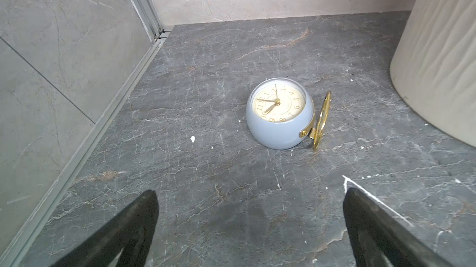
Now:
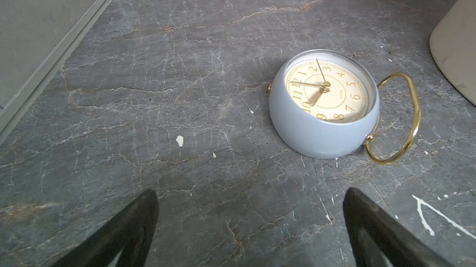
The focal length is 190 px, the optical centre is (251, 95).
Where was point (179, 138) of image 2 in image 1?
[192, 137]
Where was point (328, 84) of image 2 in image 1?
[278, 100]
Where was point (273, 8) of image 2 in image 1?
[266, 46]
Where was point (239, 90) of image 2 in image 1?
[233, 107]
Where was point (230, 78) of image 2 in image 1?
[228, 99]
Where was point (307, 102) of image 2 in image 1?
[265, 111]
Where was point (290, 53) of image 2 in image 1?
hidden
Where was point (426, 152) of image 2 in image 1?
[362, 147]
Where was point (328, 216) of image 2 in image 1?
[278, 185]
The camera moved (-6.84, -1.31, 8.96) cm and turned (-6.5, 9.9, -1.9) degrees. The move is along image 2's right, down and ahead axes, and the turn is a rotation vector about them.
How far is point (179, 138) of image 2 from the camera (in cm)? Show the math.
Same point in image 1: (192, 137)
Lens distortion: small
With the camera's turn undone = (192, 137) rotated by (6.5, -9.9, 1.9) degrees = (154, 114)
Parallax in x = 154 - 179 = -25 px
Pixels from centre = 154 - 251 = -97 px
Depth = (focal length × move right - pixels from centre × move ahead) / parallax = (190 × (-6.84) - (-97) × 8.96) / (-25) = (-1299.6 - (-869.12)) / (-25) = -430.48 / (-25) = 17.2 cm
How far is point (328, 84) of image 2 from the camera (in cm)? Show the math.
Same point in image 1: (278, 100)
Lens distortion: small
With the camera's turn undone = (278, 100) rotated by (6.5, -9.9, 1.9) degrees = (245, 79)
Parallax in x = 245 - 328 = -83 px
Pixels from centre = 245 - 251 = -6 px
Depth = (focal length × move right - pixels from centre × move ahead) / parallax = (190 × (-6.84) - (-6) × 8.96) / (-83) = (-1299.6 - (-53.76)) / (-83) = -1245.84 / (-83) = 15.0 cm
